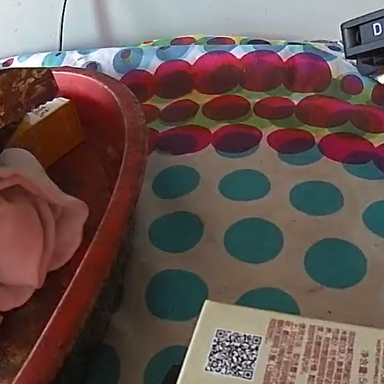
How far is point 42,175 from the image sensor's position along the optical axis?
16.5cm

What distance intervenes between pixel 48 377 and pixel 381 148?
18.8 cm

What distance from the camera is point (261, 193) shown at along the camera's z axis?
18.5cm

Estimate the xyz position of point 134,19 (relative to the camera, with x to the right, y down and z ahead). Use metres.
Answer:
(-0.059, -0.156, 0.340)

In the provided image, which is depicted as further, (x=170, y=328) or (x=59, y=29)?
(x=59, y=29)

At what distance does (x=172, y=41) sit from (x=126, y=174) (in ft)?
0.656

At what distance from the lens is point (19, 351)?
0.473 feet

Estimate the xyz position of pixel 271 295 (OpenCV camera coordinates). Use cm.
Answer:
(2.9, 3.8, 14.2)

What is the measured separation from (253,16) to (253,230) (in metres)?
0.230

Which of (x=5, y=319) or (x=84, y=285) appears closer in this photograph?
(x=84, y=285)

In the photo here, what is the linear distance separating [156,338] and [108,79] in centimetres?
15.0

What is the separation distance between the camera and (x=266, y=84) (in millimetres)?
258

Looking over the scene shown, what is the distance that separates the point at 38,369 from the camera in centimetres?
9.4

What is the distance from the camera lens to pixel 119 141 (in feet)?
0.699

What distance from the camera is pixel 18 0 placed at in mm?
335

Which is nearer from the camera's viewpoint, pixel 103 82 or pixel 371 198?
pixel 371 198

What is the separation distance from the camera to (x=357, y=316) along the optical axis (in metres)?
0.127

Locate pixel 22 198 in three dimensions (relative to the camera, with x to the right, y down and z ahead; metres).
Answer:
(-0.068, 0.000, 0.150)

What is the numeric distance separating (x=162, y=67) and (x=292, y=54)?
90 millimetres

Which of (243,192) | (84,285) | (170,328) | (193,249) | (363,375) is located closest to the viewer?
(363,375)

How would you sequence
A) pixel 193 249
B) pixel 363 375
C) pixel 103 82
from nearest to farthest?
pixel 363 375
pixel 193 249
pixel 103 82

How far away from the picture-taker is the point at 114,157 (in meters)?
0.225

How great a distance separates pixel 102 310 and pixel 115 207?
1.33 inches
